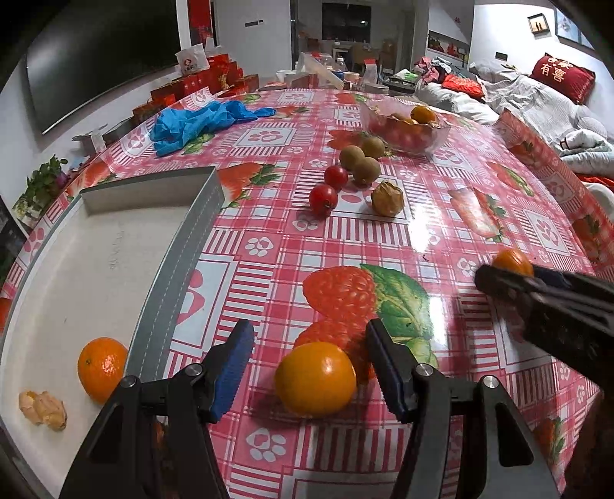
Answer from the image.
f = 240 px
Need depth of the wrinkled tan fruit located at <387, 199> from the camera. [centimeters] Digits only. 16.8
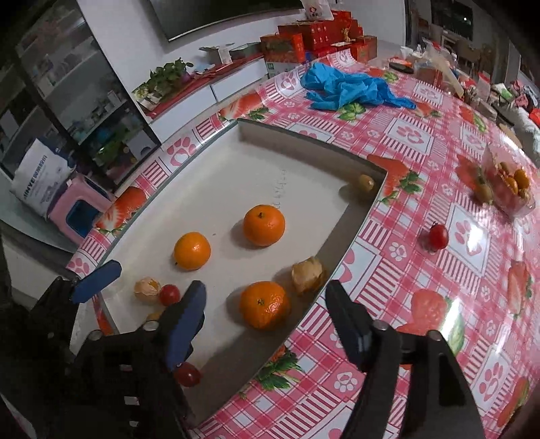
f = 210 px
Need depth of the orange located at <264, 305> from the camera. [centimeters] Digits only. 14.0
